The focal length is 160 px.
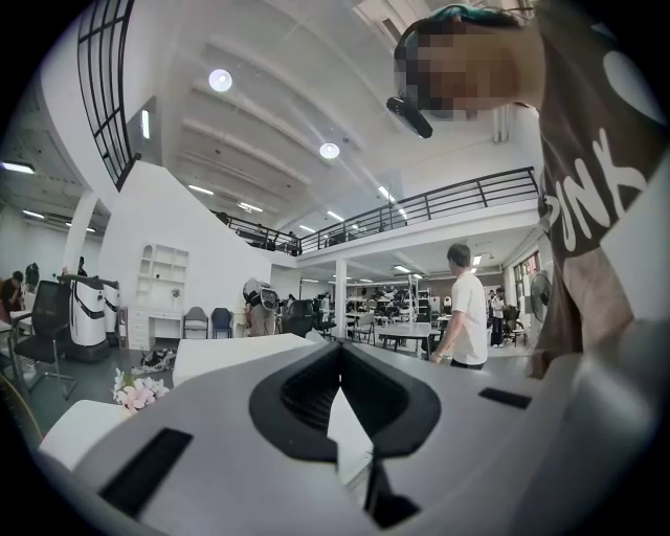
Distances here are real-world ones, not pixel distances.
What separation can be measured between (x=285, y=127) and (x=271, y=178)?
8.594ft

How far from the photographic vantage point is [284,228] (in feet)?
28.42

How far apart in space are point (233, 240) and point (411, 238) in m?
4.23

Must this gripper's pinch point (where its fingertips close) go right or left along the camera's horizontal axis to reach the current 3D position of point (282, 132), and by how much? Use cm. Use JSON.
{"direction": "left", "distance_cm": 180.4}

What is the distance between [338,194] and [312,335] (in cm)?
624.0

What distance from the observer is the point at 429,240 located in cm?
310.1

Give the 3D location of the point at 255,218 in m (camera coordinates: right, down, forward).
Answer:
(-4.808, -2.864, 8.610)

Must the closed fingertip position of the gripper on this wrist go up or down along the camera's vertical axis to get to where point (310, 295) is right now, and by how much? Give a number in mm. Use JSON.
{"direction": "down", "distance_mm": 1490}

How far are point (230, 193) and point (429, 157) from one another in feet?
28.16

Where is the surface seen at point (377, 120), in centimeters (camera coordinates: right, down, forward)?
(121.0, -434.1, 364.7)

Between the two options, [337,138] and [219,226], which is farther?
[337,138]

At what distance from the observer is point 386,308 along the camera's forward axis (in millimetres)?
3659

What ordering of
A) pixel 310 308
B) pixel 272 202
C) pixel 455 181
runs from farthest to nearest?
pixel 272 202
pixel 455 181
pixel 310 308

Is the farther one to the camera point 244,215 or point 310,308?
point 244,215

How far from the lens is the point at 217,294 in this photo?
118.75 inches

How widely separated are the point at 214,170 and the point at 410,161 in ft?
25.86

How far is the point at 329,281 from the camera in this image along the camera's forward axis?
8461mm

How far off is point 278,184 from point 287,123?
118.27 inches

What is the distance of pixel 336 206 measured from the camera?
24.311 feet

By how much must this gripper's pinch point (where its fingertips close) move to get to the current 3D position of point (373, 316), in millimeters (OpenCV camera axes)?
(891, 1194, 3635)

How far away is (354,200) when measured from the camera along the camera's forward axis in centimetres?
692.2

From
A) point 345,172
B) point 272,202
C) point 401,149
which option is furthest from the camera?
point 272,202

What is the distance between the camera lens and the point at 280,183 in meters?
6.44

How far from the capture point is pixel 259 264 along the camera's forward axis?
398.6 cm

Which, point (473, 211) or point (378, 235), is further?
point (378, 235)

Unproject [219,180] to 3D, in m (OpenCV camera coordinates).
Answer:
(-5.415, -3.963, 5.781)

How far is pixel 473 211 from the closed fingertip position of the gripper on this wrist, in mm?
3714
